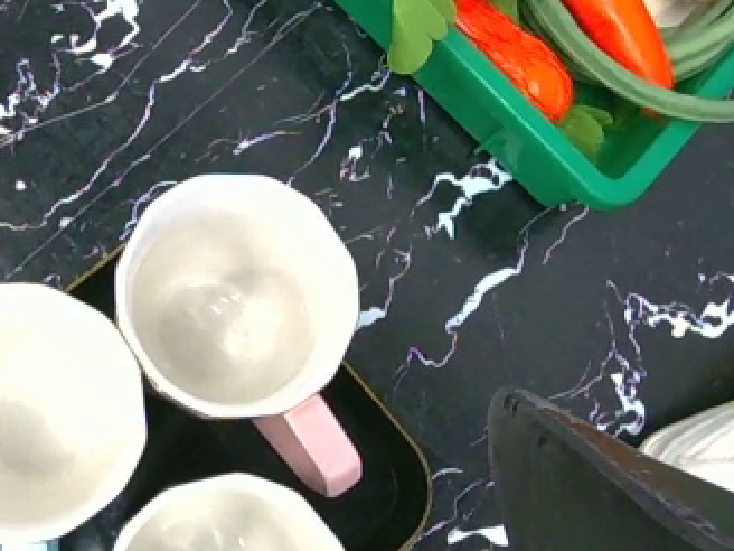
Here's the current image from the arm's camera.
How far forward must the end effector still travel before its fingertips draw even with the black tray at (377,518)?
10.2 centimetres
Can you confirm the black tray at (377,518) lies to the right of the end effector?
Yes
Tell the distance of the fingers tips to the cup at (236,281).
16.7 centimetres
